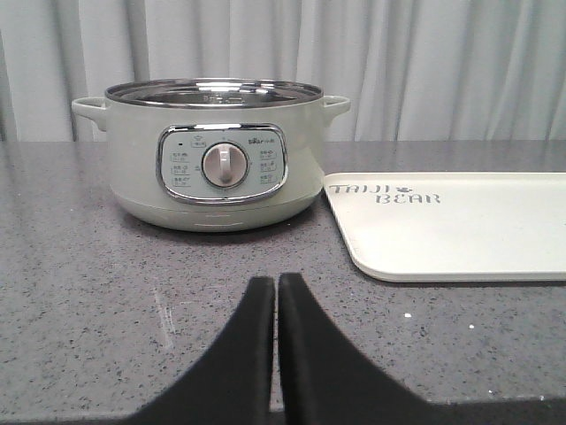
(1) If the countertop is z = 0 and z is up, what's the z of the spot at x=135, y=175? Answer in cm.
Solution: 6.7 centimetres
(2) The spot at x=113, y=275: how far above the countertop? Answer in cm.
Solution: 0.0 centimetres
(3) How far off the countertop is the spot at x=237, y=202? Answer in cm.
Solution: 4.9 centimetres
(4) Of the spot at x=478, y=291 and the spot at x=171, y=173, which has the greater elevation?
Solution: the spot at x=171, y=173
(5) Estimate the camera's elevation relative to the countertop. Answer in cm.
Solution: 19.9 centimetres
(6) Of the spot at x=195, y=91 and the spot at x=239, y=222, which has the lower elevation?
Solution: the spot at x=239, y=222
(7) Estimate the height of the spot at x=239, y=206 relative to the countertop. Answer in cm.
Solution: 4.3 centimetres
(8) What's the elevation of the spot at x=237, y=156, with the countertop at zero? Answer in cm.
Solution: 9.4 centimetres
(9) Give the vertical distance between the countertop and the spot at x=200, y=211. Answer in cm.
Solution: 4.0 centimetres
